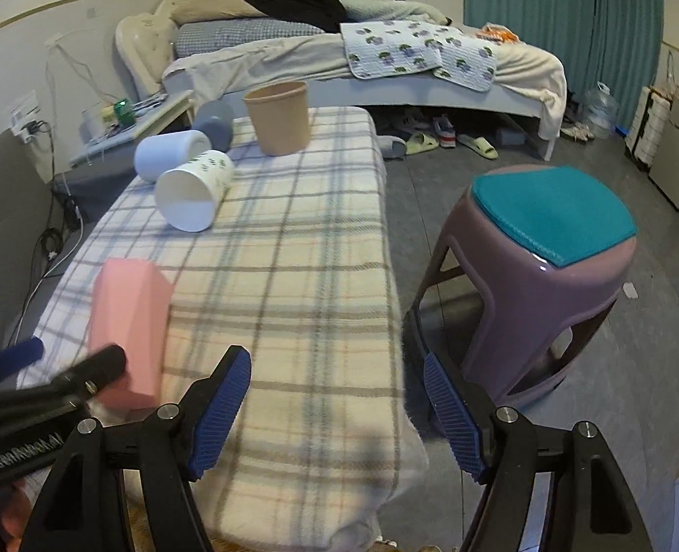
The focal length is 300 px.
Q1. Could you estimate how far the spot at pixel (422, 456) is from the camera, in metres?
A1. 0.156m.

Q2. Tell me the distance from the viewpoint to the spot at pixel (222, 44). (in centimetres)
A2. 109.3cm.

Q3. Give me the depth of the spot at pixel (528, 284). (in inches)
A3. 12.2in.

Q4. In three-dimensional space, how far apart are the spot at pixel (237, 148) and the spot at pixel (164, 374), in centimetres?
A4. 35.9cm.

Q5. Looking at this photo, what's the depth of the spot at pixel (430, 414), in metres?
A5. 0.625m.

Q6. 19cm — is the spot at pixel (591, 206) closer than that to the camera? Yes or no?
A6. No.

